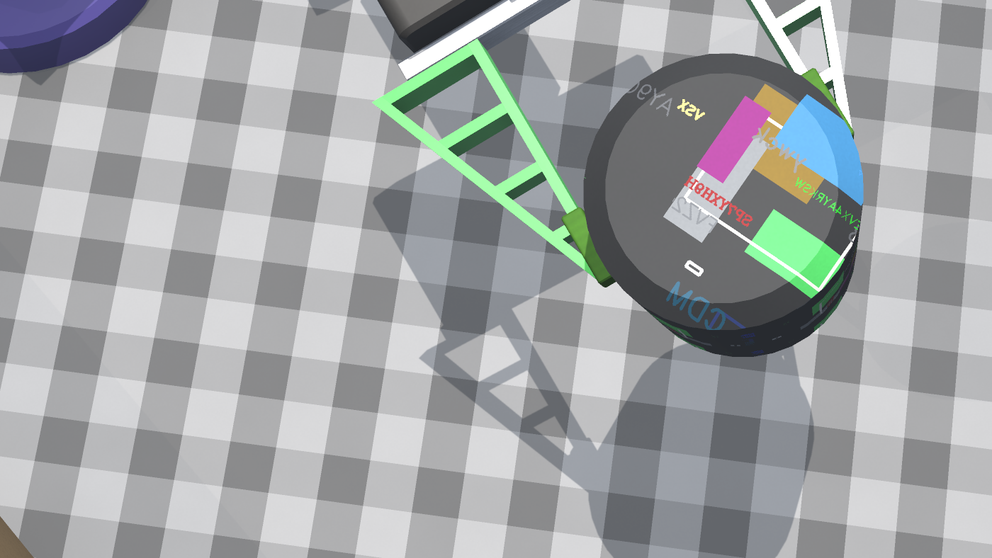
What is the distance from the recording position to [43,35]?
3.057 ft

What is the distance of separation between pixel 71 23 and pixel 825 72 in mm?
447

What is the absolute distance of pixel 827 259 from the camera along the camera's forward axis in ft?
1.681

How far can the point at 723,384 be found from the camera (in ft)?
3.016

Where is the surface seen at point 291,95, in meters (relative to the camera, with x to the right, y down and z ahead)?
(-0.091, -0.082, 0.959)

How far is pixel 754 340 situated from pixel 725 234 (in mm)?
64

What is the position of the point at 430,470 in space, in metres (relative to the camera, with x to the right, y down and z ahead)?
(-0.028, 0.081, 0.909)

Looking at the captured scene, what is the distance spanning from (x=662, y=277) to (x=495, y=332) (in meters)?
0.414

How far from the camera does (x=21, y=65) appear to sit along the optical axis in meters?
0.951

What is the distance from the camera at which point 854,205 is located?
0.514 metres

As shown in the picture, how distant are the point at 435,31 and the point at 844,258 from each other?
0.459 ft

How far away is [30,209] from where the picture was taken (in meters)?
0.944

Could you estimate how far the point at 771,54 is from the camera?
963mm

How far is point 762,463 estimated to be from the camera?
909mm

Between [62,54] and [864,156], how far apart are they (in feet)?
1.167

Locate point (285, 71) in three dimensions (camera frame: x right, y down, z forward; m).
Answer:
(-0.094, -0.092, 0.962)

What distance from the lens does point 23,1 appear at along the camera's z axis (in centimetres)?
93.5

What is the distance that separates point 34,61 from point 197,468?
7.70 inches
